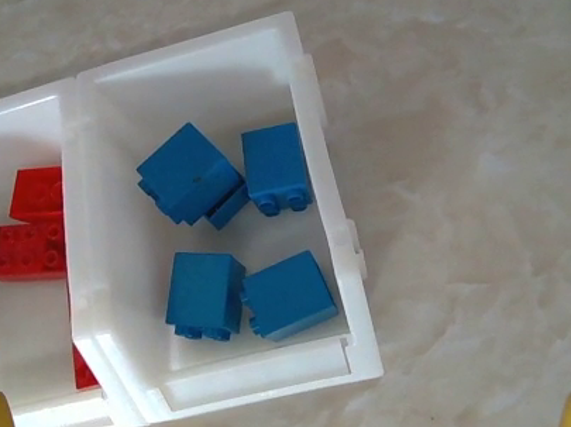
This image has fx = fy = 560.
[INFO] camera depth of the spot at pixel (4, 286) (cm): 34.9
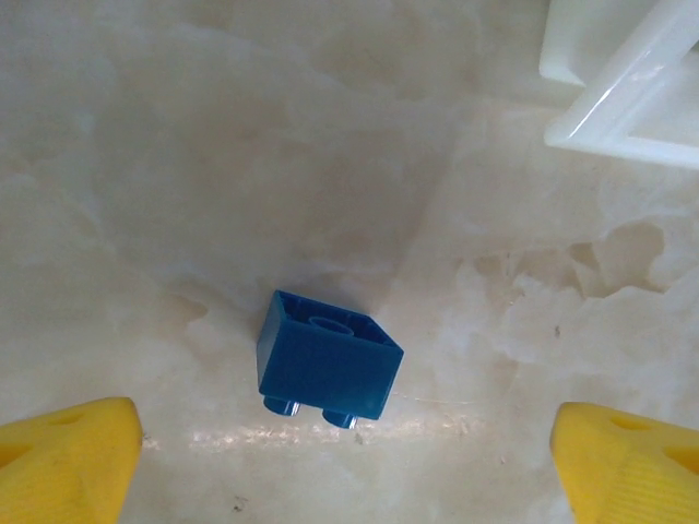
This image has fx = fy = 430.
[INFO] camera depth of the spot at pixel (462, 153) (cm): 13.4
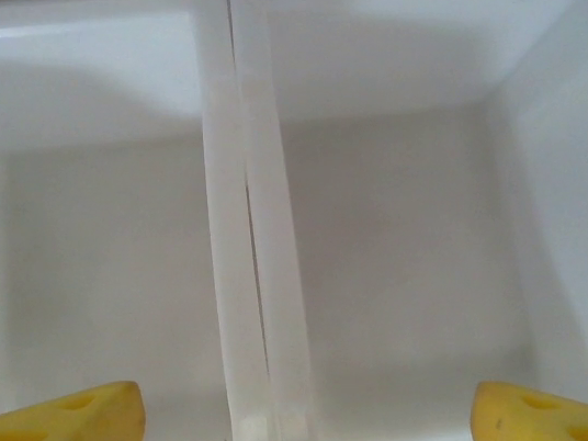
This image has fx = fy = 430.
[INFO] camera depth of the spot at pixel (234, 375) (cm): 10.4
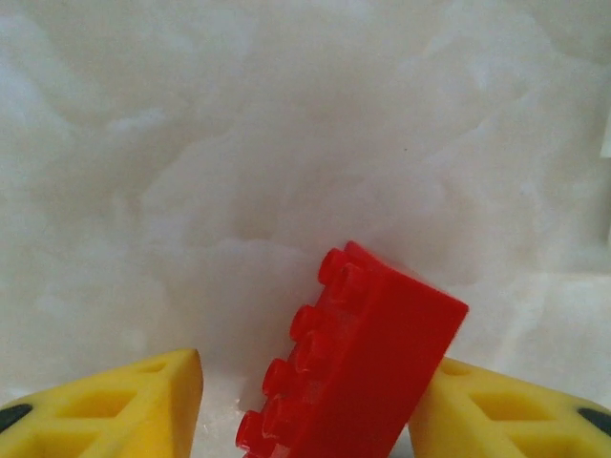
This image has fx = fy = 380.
[INFO] camera depth of the spot at pixel (309, 256) (cm): 10.0
